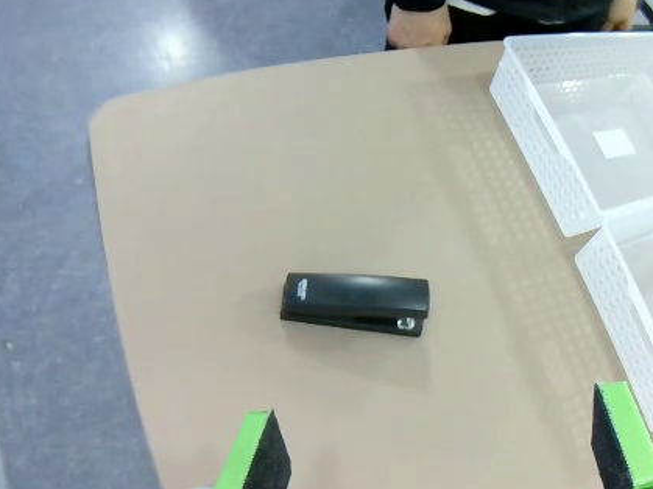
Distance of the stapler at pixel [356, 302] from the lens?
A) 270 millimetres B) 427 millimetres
B)
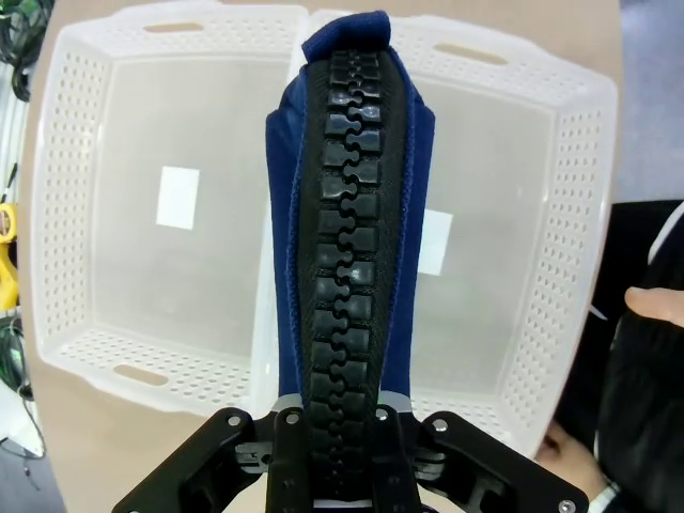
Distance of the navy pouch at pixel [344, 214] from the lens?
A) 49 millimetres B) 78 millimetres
B)
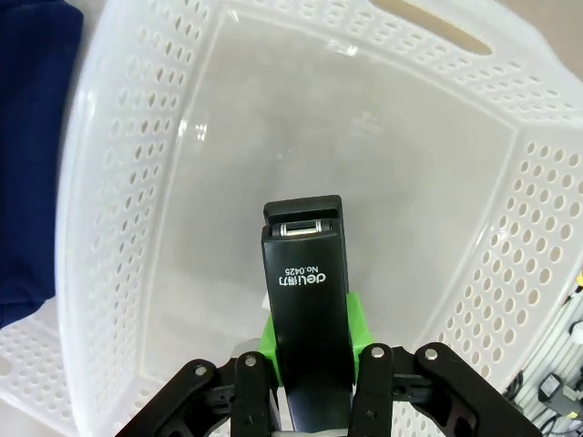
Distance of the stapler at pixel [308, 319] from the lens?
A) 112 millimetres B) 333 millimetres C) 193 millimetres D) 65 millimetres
A)
